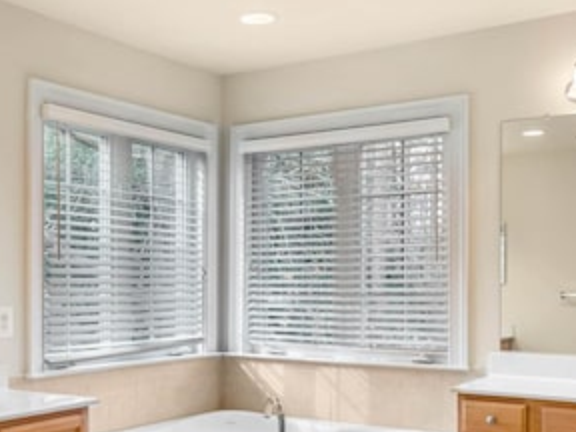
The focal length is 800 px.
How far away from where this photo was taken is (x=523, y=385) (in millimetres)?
3465

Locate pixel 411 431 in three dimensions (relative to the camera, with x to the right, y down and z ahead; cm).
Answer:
(61, 107, 393)

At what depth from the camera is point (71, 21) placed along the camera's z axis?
3.72 m

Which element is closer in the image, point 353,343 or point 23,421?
point 23,421

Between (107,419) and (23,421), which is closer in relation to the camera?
(23,421)

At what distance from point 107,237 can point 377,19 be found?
1.65 metres

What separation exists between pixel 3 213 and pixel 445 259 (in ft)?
6.94

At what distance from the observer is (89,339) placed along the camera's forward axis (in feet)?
12.4

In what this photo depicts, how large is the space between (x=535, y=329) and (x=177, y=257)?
6.19ft

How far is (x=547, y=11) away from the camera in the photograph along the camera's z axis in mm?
3762

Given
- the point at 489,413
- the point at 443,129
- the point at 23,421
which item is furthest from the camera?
the point at 443,129

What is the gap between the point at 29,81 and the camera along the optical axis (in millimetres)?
3520

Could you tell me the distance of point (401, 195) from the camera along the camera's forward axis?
417 cm

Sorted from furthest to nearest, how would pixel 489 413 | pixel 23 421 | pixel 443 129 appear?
pixel 443 129 → pixel 489 413 → pixel 23 421

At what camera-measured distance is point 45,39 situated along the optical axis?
3633mm

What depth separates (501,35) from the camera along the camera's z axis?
3.95 m

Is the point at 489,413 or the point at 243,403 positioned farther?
the point at 243,403

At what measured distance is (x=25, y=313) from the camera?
11.2 feet

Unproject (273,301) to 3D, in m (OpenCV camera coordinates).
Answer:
(-0.09, 0.49, 4.53)

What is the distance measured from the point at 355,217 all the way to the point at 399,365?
82cm

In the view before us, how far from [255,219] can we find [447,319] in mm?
1272

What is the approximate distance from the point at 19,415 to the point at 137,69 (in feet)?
6.82

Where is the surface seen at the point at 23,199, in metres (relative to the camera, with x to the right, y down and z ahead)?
(-1.17, -0.08, 3.46)
